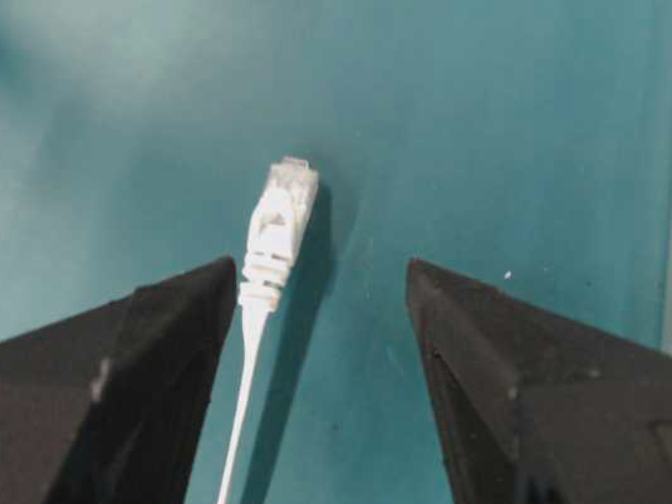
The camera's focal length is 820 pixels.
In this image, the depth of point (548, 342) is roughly 3.8 inches.
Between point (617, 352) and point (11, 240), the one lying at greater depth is point (11, 240).
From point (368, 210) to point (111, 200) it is 2.5 inches.
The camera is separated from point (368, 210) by 7.9 inches.
